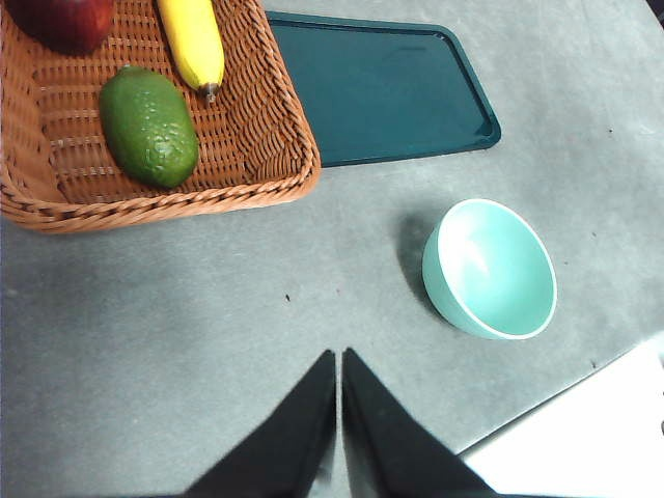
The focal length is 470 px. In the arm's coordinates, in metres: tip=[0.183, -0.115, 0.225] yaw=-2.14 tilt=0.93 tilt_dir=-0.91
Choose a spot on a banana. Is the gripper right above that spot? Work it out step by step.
Banana: at (192, 42)
Spot straight below the gripper: (208, 447)
Gap right in the picture ≈ -0.055 m
Gap up in the picture ≈ 0.265 m
Picture right, in the arm's axes = (cos(yaw), sin(yaw)) = (cos(-2.14), sin(-2.14)) = (-0.539, -0.842)
Picture up, in the arm's axes = (-sin(yaw), cos(yaw)) = (0.842, -0.539)
Move = gap right × picture right + gap up × picture up = -0.055 × (-0.539, -0.842) + 0.265 × (0.842, -0.539) = (0.253, -0.097) m
Target = tip + move = (0.183, -0.115) + (0.253, -0.097) = (0.436, -0.212) m
Distance to move = √(0.253² + (-0.097)²) = 0.271 m
Lined up (within 0.02 m)? 0.271 ≥ 0.02, so no
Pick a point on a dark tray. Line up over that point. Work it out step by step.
Dark tray: at (378, 89)
Spot straight below the gripper: (208, 447)
Gap right in the picture ≈ 0.124 m
Gap up in the picture ≈ 0.338 m
Picture right, in the arm's axes = (cos(yaw), sin(yaw)) = (cos(-2.14), sin(-2.14)) = (-0.539, -0.842)
Picture up, in the arm's axes = (-sin(yaw), cos(yaw)) = (0.842, -0.539)
Move = gap right × picture right + gap up × picture up = 0.124 × (-0.539, -0.842) + 0.338 × (0.842, -0.539) = (0.218, -0.287) m
Target = tip + move = (0.183, -0.115) + (0.218, -0.287) = (0.401, -0.402) m
Distance to move = √(0.218² + (-0.287)²) = 0.360 m
Already lined up (within 0.02 m)? 0.360 ≥ 0.02, so no
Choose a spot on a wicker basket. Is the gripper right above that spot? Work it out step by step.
Wicker basket: at (281, 123)
Spot straight below the gripper: (208, 447)
Gap right in the picture ≈ 0.015 m
Gap up in the picture ≈ 0.212 m
Picture right, in the arm's axes = (cos(yaw), sin(yaw)) = (cos(-2.14), sin(-2.14)) = (-0.539, -0.842)
Picture up, in the arm's axes = (-sin(yaw), cos(yaw)) = (0.842, -0.539)
Move = gap right × picture right + gap up × picture up = 0.015 × (-0.539, -0.842) + 0.212 × (0.842, -0.539) = (0.170, -0.127) m
Target = tip + move = (0.183, -0.115) + (0.170, -0.127) = (0.353, -0.242) m
Distance to move = √(0.170² + (-0.127)²) = 0.212 m
Lined up (within 0.02 m)? 0.212 ≥ 0.02, so no
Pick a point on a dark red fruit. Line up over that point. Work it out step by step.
Dark red fruit: at (63, 18)
Spot straight below the gripper: (208, 447)
Gap right in the picture ≈ -0.133 m
Gap up in the picture ≈ 0.241 m
Picture right, in the arm's axes = (cos(yaw), sin(yaw)) = (cos(-2.14), sin(-2.14)) = (-0.539, -0.842)
Picture up, in the arm's axes = (-sin(yaw), cos(yaw)) = (0.842, -0.539)
Move = gap right × picture right + gap up × picture up = -0.133 × (-0.539, -0.842) + 0.241 × (0.842, -0.539) = (0.275, -0.018) m
Target = tip + move = (0.183, -0.115) + (0.275, -0.018) = (0.458, -0.133) m
Distance to move = √(0.275² + (-0.018)²) = 0.276 m
Already lined up (within 0.02 m)? 0.276 ≥ 0.02, so no
